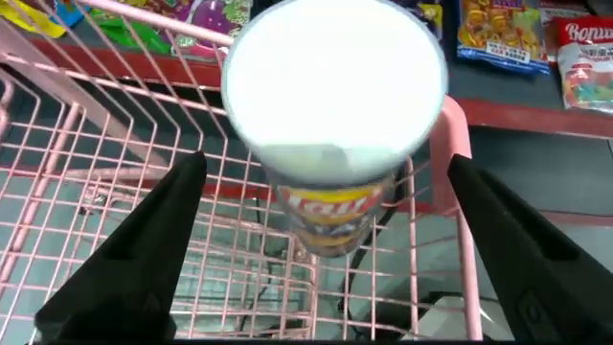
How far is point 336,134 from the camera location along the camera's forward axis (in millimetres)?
100

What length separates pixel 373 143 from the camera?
9.9cm

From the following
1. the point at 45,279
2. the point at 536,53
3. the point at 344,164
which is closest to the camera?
the point at 344,164

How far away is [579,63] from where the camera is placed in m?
0.51

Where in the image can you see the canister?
(334,78)

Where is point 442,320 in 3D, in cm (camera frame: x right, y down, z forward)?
(31.8, 32.7, 72.4)

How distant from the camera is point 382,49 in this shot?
4.21 inches

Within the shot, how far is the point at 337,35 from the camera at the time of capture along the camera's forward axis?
10.9 cm

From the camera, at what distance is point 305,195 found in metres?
0.12

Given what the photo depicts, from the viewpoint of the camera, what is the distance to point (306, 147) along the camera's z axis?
100mm

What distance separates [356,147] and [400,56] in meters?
0.04

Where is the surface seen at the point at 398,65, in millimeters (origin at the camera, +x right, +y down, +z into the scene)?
(31, -39, 105)

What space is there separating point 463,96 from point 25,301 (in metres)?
1.04

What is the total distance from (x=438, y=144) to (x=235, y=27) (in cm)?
35.7

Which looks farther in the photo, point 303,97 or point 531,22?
point 531,22

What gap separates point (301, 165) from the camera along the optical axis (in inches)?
3.93

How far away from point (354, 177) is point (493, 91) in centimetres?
51.0

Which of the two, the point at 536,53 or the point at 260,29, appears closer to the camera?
the point at 260,29
